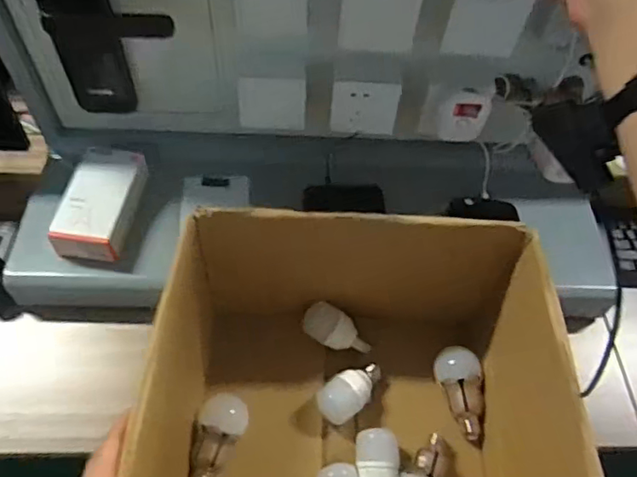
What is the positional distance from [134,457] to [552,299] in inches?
16.28

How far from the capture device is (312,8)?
0.643 meters

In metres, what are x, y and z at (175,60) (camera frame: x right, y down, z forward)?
(-0.194, -0.241, 0.744)

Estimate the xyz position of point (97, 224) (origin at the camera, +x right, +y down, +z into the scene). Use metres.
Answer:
(-0.290, -0.018, 0.722)

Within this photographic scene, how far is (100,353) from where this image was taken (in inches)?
29.75

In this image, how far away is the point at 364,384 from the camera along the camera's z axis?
0.689 meters

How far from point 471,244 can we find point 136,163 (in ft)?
1.560

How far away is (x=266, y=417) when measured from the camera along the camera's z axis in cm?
70.3

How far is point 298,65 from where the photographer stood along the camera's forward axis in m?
0.699

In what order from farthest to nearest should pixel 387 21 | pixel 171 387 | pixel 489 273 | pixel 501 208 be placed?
pixel 501 208, pixel 489 273, pixel 387 21, pixel 171 387

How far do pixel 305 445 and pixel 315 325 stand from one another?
0.148m

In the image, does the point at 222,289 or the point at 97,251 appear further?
the point at 222,289

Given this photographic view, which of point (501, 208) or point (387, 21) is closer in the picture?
point (387, 21)

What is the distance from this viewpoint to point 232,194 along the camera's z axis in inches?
32.70

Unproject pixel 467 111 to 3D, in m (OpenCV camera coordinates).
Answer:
(0.187, -0.160, 0.692)

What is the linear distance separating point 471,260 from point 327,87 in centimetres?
29.1

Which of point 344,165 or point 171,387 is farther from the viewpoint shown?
point 344,165

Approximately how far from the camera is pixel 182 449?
629 millimetres

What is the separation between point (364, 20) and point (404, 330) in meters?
0.424

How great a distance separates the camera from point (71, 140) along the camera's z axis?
0.844m

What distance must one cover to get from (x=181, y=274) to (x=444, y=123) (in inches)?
15.05

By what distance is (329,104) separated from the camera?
729 millimetres

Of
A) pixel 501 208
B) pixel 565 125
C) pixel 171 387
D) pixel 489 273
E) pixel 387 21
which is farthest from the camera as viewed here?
pixel 501 208
